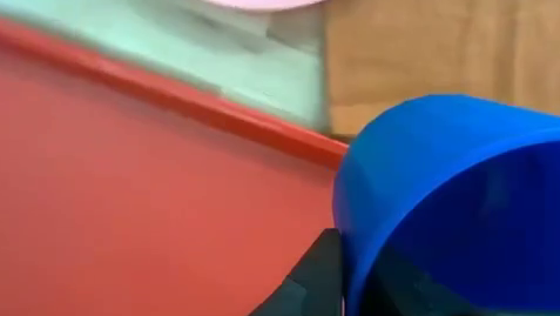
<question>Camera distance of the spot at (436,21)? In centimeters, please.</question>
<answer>It's about 25.5 centimeters away.</answer>
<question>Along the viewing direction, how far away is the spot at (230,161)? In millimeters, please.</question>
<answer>About 291 millimeters.</answer>
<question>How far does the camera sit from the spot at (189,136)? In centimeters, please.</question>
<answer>Approximately 29.4 centimeters.</answer>
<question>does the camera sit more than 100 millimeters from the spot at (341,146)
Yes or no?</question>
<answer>yes</answer>
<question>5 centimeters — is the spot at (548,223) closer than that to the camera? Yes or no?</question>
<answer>no</answer>
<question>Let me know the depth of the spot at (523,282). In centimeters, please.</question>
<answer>The spot at (523,282) sits about 12.3 centimeters away.</answer>
